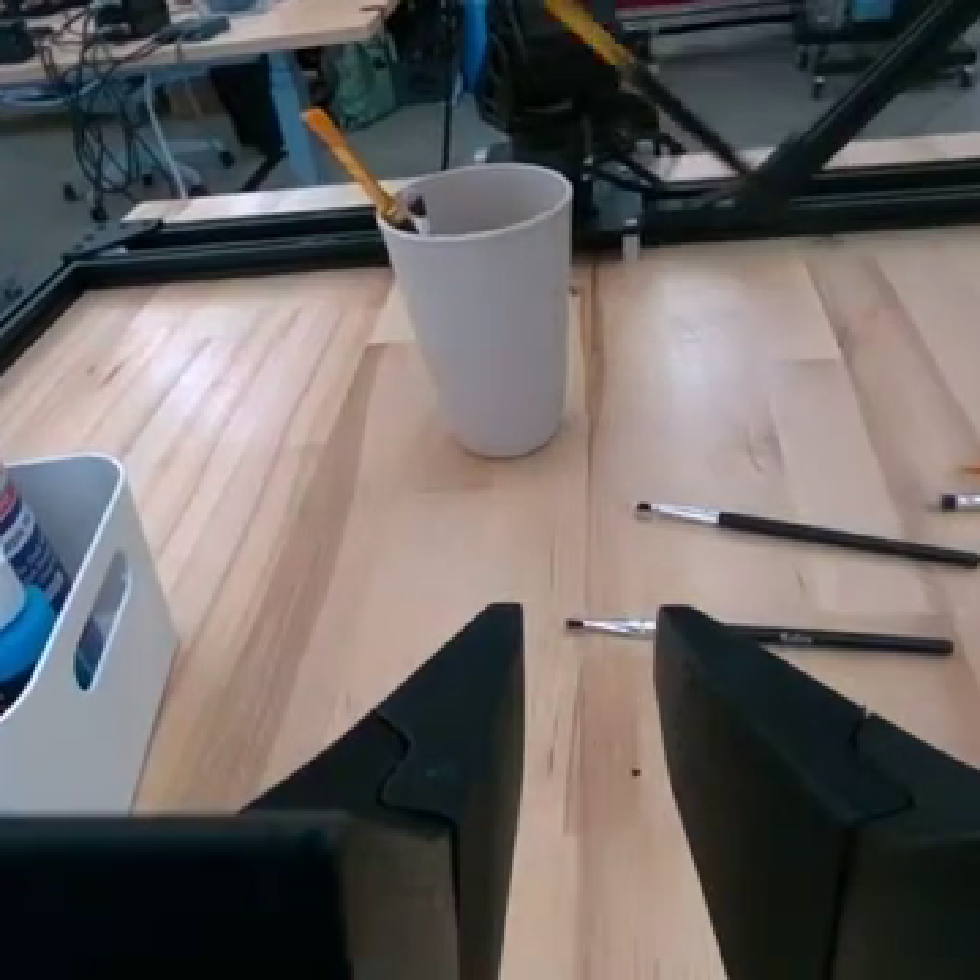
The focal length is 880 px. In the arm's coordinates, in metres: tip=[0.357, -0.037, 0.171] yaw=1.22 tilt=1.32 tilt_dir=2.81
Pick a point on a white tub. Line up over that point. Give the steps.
White tub: pixel (83, 613)
Where the gripper would land: below the picture
Offset right in the picture ≈ -0.154 m
Offset up in the picture ≈ 0.127 m
Picture right, in the arm's axes = (cos(yaw), sin(yaw)) = (cos(1.22), sin(1.22)) = (0.344, 0.939)
Picture up, in the arm's axes = (-sin(yaw), cos(yaw)) = (-0.939, 0.344)
Move = offset right · picture right + offset up · picture up = -0.154 · (0.344, 0.939) + 0.127 · (-0.939, 0.344) = (-0.172, -0.101) m
New position = tip + move = (0.357, -0.037) + (-0.172, -0.101) = (0.185, -0.138) m
Length of the move = √((-0.172)² + (-0.101)²) = 0.199 m
Lined up before the move (within 0.02 m)? 0.199 ≥ 0.02, so no
